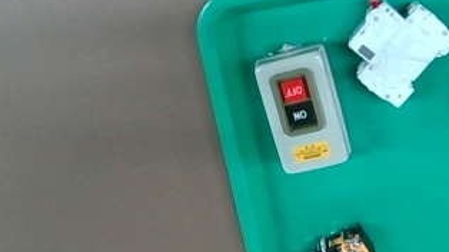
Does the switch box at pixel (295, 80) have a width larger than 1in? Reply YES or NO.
YES.
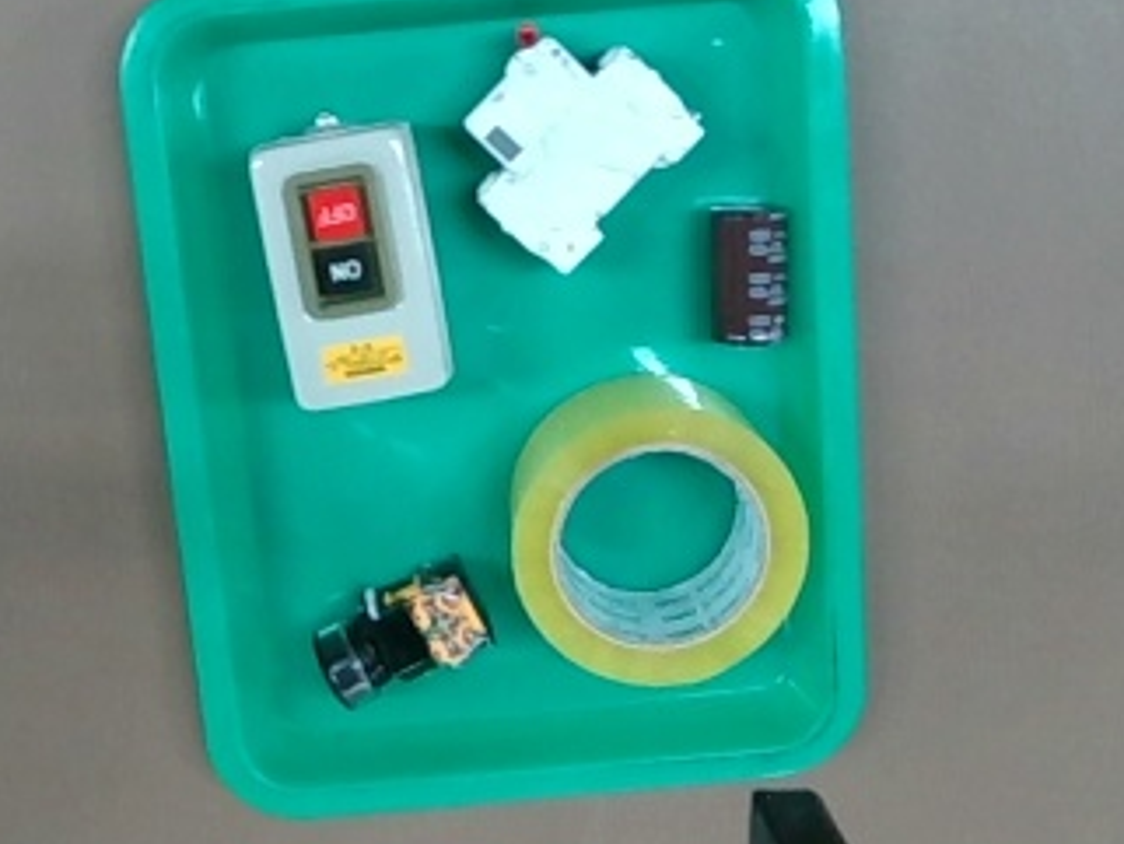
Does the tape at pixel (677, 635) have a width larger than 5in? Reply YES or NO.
NO.
